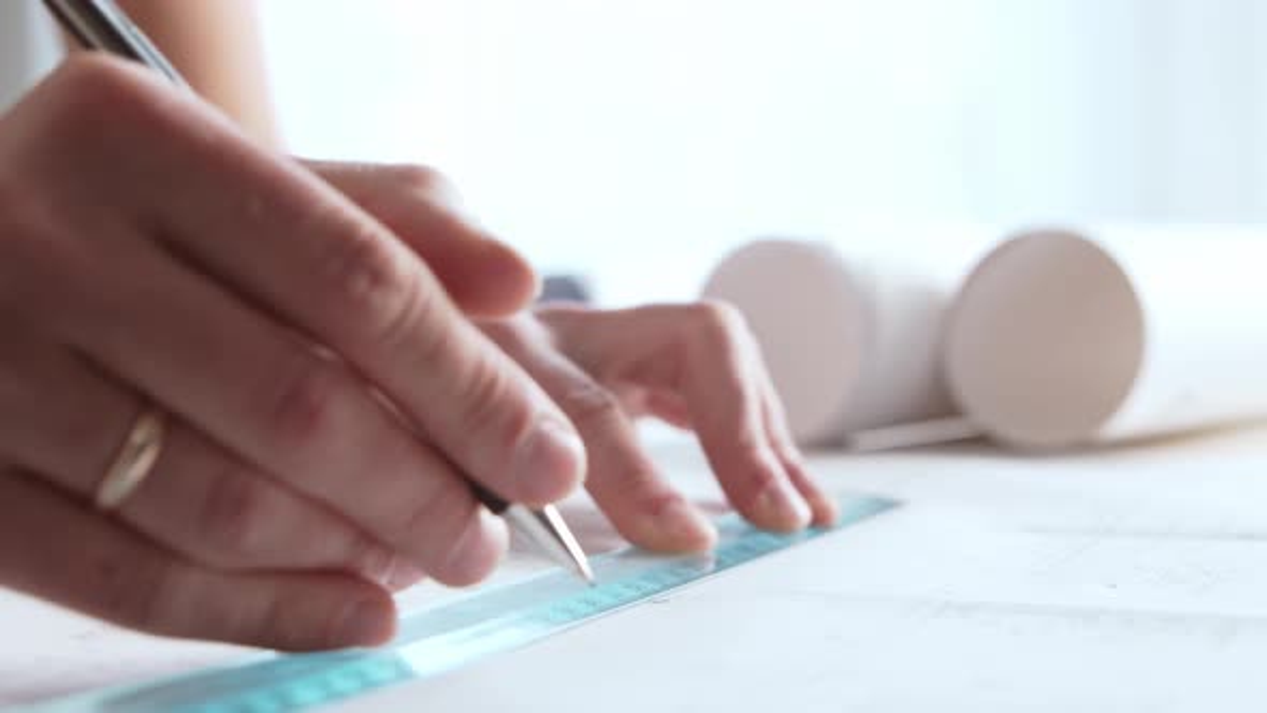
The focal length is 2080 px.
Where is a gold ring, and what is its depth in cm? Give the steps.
Position in the image: (134, 460)
Opposite edges: (102, 510), (162, 413)
Span in the image = √((162 − 102)² + (510 − 413)²) = 114 px
Actual span ≈ 1.9 cm
Depth = focal length × actual span ÷ span in the image = 2080 × 1.9 ÷ 114 = 34.7 cm
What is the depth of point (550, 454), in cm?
36.2
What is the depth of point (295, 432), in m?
0.350
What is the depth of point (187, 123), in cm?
34.0
